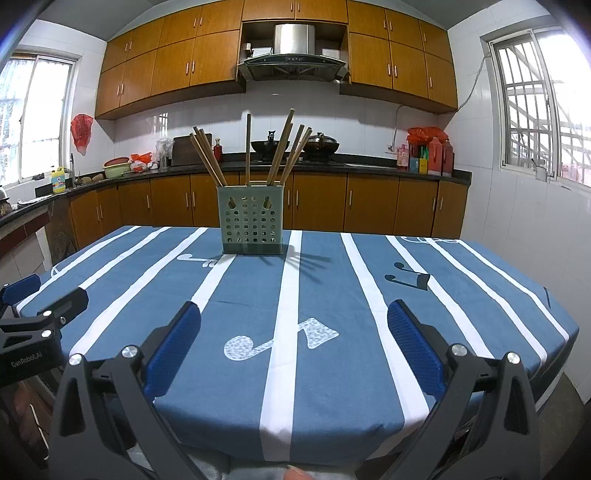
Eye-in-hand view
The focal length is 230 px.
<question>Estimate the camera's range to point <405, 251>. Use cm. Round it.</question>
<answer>51</answer>
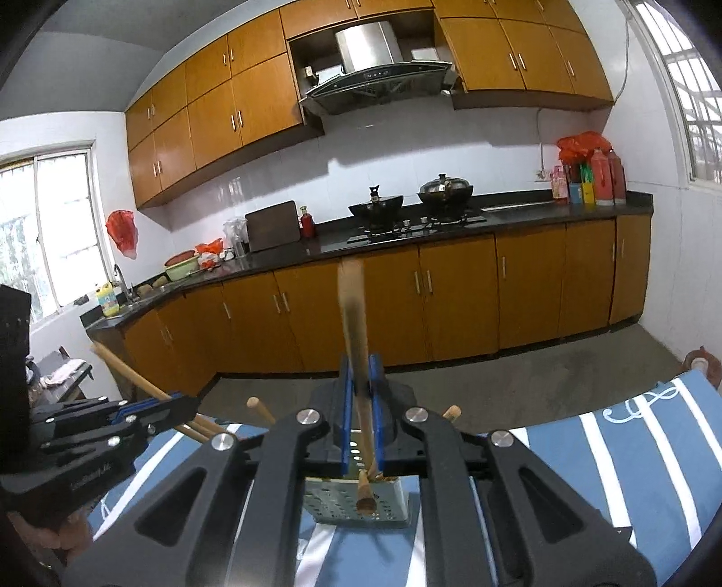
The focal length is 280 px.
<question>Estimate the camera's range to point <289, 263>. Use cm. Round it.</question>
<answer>141</answer>
